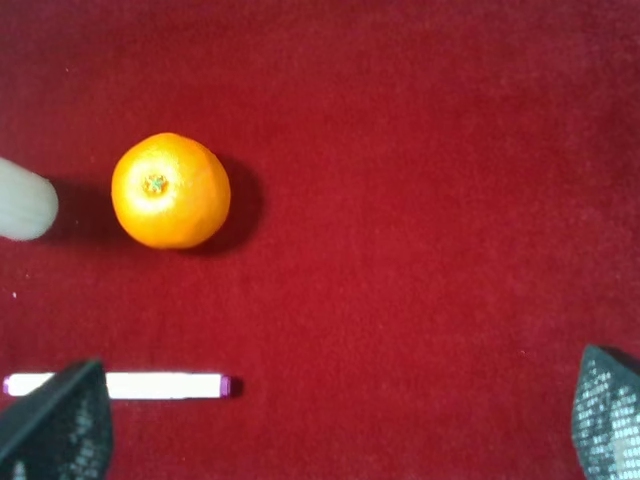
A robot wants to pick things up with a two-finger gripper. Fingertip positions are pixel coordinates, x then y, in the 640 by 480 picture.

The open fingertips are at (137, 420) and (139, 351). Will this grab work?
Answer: Yes

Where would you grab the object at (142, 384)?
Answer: [[179, 412], [181, 356]]

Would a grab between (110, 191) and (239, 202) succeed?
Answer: Yes

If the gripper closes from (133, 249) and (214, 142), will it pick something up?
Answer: Yes

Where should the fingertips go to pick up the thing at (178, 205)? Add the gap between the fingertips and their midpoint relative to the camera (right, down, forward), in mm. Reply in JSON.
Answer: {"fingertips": [[131, 247], [219, 146]], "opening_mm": 90, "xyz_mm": [-96, -32, 408]}

